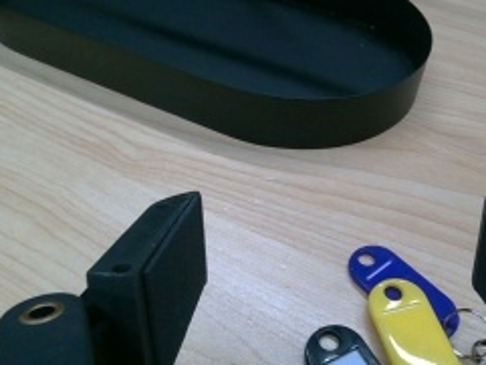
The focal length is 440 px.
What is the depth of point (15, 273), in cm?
16.0
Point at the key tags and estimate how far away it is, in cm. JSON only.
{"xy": [402, 337], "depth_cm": 14.6}
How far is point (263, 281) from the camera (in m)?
0.166
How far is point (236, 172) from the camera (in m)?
0.204
